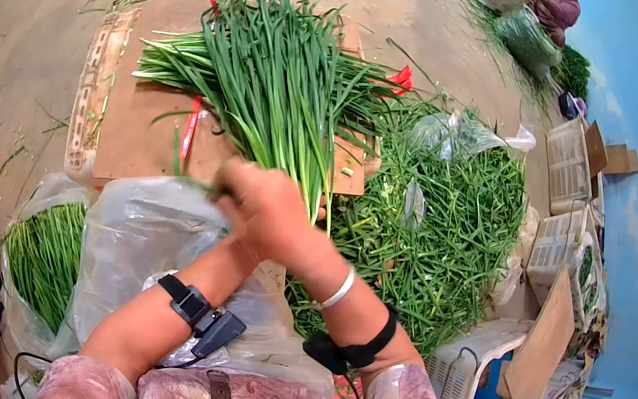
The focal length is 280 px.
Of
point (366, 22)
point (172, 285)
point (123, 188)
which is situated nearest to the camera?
point (172, 285)

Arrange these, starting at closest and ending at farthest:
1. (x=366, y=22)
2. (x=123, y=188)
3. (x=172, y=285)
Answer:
1. (x=172, y=285)
2. (x=123, y=188)
3. (x=366, y=22)

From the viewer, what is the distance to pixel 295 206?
255 mm

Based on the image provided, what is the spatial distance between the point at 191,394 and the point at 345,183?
1.240ft

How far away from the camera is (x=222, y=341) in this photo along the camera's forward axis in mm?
274

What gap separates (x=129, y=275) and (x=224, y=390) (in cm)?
19.1

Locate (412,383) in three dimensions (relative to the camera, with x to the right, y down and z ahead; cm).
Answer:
(10.6, 19.0, 23.4)

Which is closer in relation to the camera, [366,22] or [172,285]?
[172,285]

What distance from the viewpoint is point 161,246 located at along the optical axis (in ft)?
1.048

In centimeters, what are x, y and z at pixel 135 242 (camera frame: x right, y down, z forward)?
(-22.6, 5.4, 28.8)

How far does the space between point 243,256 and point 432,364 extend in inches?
33.17

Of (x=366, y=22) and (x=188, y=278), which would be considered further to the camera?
(x=366, y=22)

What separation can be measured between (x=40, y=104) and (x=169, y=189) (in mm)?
961

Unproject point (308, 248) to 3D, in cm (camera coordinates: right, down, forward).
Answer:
(-1.0, 4.4, 25.1)

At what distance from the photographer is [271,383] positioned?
23.9 centimetres

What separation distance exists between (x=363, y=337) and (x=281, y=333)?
0.564ft

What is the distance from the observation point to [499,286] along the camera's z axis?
3.388 feet

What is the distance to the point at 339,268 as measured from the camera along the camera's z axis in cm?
27.1

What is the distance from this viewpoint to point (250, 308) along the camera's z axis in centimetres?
36.2

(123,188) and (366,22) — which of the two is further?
(366,22)

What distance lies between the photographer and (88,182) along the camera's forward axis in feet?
1.142

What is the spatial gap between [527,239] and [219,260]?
131.7cm

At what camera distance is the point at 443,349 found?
747 millimetres
